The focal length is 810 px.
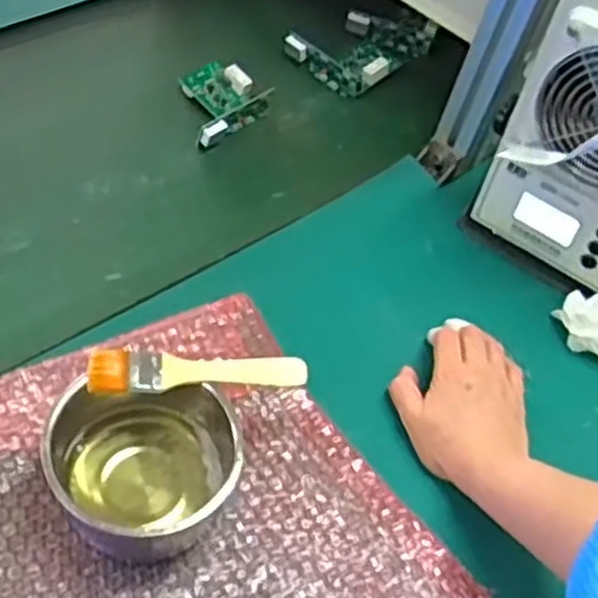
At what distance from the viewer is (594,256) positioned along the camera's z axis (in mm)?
709

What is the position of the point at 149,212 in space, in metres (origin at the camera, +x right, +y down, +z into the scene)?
(-0.138, -0.080, 0.734)

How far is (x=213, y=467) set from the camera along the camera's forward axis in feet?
1.810

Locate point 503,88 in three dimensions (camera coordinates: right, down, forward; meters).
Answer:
(0.177, -0.185, 0.726)

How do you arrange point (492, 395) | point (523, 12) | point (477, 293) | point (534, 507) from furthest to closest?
point (477, 293)
point (523, 12)
point (492, 395)
point (534, 507)

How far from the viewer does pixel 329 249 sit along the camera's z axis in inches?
32.57

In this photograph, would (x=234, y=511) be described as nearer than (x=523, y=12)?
Yes

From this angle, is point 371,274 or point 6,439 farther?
point 371,274

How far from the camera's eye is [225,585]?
0.523m

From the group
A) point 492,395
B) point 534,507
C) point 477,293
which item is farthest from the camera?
point 477,293

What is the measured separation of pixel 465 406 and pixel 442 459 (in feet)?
0.134

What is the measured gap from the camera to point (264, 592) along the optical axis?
1.721 ft

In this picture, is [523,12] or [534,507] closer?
[534,507]

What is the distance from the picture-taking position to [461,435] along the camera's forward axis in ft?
1.898

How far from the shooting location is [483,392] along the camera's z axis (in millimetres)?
606

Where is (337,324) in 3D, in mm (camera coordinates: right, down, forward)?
(38, 25, 824)

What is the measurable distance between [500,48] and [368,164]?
0.168m

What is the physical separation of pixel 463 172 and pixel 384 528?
37.5cm

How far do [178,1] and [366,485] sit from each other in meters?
0.665

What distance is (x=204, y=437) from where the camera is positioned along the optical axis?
1.845 feet

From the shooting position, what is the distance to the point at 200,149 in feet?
2.634

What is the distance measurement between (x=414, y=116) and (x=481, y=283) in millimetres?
223

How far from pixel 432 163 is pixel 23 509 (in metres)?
0.513
